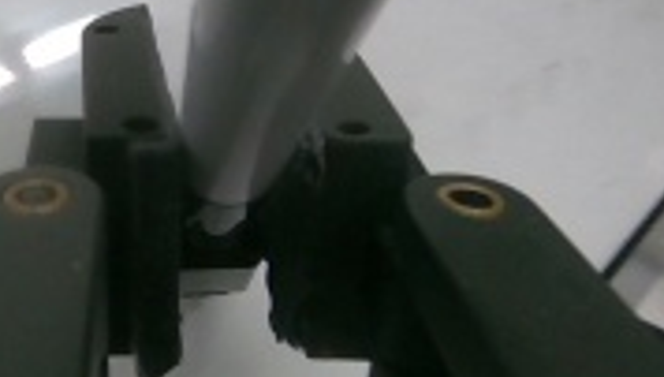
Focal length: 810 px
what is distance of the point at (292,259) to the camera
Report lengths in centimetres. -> The point at (292,259) sits about 9.2 centimetres away.
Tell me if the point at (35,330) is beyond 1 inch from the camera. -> Yes
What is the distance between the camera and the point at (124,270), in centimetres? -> Maybe 8.6 centimetres.
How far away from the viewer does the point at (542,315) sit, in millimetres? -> That's 69 millimetres.
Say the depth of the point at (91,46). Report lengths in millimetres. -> Close to 106 millimetres.
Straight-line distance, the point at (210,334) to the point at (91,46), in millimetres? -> Approximately 45 millimetres.
